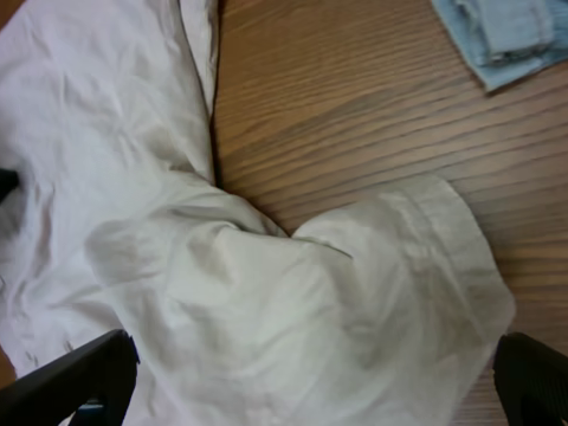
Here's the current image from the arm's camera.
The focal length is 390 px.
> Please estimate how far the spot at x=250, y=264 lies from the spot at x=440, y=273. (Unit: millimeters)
Close to 124 millimeters.
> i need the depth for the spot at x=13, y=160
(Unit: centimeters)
Depth: 43.3 centimeters.
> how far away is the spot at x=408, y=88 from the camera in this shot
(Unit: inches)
It's roughly 10.5 inches from the lens.
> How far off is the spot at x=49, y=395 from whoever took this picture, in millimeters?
The camera is 69 millimeters from the spot at x=49, y=395.
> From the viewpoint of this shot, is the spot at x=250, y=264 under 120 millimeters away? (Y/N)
N
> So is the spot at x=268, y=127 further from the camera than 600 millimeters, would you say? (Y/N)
N
